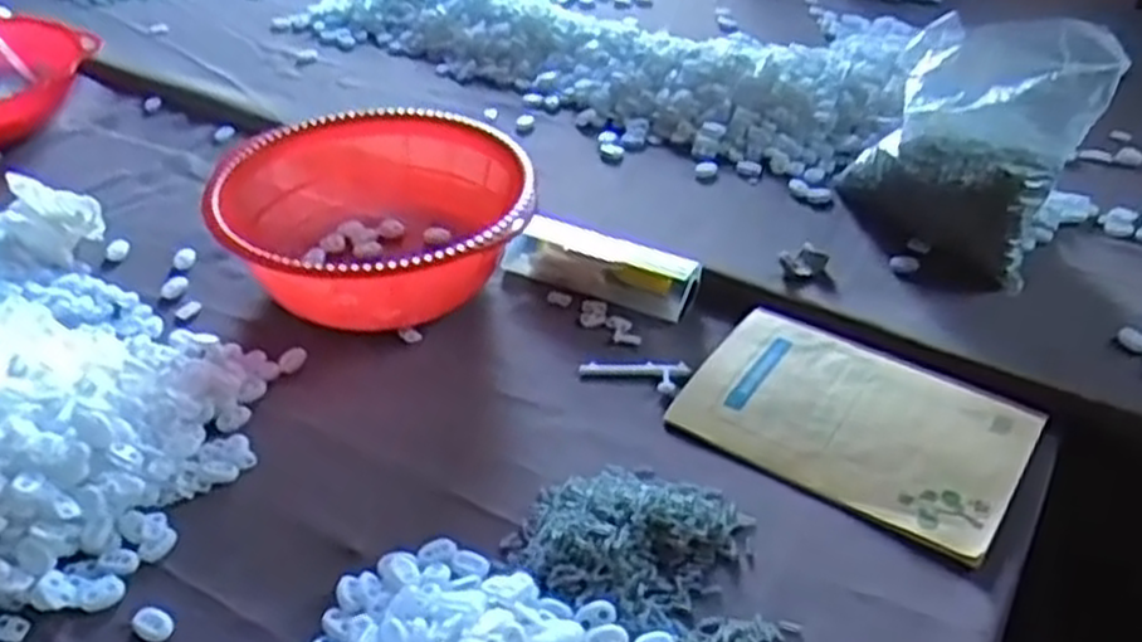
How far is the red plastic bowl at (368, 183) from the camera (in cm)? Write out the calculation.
Edges: (202, 219), (536, 181)
Actual size ≈ 25.7 cm
Apparent size = √((536 - 202)² + (219 - 181)²) = 336 px
Focal length ≈ 980 px
Depth = focal length · actual size / apparent size = 980 · 25.7 / 336 = 75.0 cm
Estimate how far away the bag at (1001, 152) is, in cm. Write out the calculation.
Edges: (1074, 18), (947, 251)
Actual size ≈ 21.3 cm
Apparent size = √((1074 - 947)² + (251 - 18)²) = 265 px
Depth = focal length · actual size / apparent size = 980 · 21.3 / 265 = 78.8 cm
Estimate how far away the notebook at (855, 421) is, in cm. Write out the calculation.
Edges: (711, 352), (1014, 494)
Actual size ≈ 21.7 cm
Apparent size = √((1014 - 711)² + (494 - 352)²) = 335 px
Depth = focal length · actual size / apparent size = 980 · 21.7 / 335 = 63.5 cm
